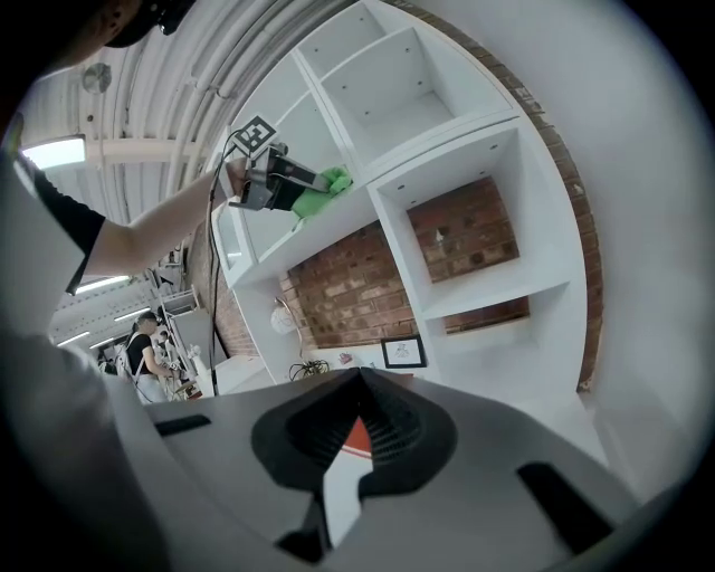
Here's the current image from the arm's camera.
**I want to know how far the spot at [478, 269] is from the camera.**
Around 46.7 cm

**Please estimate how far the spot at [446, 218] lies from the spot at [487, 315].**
Around 33.8 cm

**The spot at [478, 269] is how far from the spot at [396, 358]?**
Around 40.6 cm

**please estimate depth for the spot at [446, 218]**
Around 47.4 cm

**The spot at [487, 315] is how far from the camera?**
Around 46.4 cm

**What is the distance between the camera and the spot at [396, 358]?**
Around 56.6 cm

